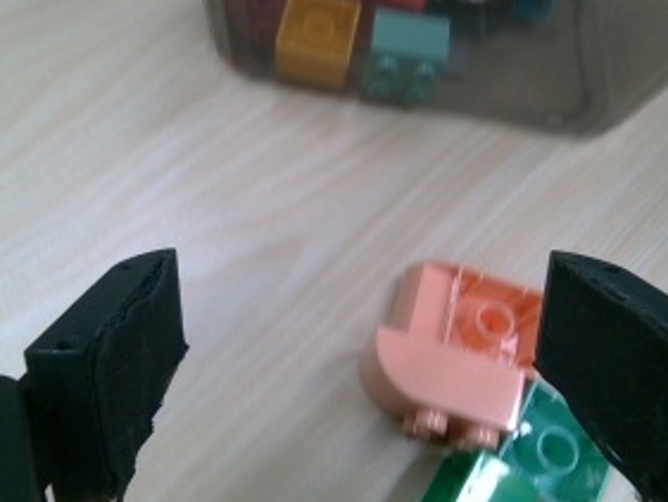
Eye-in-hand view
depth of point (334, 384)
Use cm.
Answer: 18.3
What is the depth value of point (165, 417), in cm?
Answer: 17.0
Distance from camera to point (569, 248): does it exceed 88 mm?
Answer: yes
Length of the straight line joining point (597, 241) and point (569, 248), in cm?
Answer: 1.4
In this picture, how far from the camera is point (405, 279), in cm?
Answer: 19.3
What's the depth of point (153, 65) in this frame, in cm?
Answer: 23.6
